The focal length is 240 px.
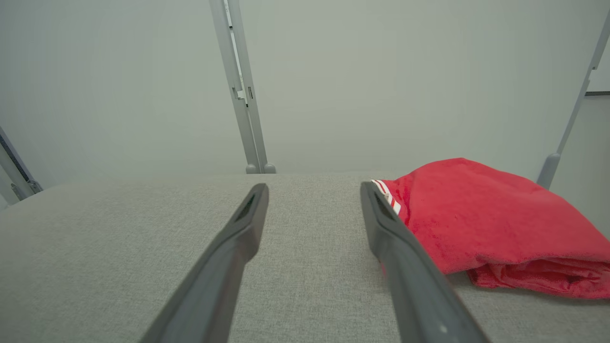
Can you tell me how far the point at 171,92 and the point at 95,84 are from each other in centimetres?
28.1

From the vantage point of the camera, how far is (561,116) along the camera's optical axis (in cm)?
67.5

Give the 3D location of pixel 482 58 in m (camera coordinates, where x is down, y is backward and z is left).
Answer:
(-0.312, -0.628, -0.495)

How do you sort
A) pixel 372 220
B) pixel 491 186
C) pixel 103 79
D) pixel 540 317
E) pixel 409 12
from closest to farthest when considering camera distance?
pixel 372 220, pixel 540 317, pixel 491 186, pixel 409 12, pixel 103 79

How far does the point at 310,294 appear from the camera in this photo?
0.232 m

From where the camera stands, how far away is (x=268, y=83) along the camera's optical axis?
0.716 metres

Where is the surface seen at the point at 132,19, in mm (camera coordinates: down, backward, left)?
(-451, -668, 509)

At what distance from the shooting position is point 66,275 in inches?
10.98

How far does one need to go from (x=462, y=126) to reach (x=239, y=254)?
0.838 metres

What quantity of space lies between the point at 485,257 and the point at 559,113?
0.819m

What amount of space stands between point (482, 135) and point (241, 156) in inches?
31.51

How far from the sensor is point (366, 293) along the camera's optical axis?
22.9 centimetres

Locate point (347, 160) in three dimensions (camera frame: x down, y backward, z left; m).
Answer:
(-0.035, -0.806, -0.150)

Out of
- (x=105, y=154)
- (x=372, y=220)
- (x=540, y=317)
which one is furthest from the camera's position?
(x=105, y=154)

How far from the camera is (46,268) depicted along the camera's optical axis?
11.45 inches

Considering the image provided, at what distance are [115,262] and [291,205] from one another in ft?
0.796

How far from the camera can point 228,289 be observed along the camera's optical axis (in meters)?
0.065

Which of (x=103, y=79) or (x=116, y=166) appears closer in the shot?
(x=103, y=79)

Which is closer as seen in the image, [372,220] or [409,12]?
[372,220]

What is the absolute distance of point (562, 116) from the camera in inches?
26.51

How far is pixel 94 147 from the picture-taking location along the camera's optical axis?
2.906 ft

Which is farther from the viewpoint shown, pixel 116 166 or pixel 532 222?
pixel 116 166

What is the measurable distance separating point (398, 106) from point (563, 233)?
1.883 feet
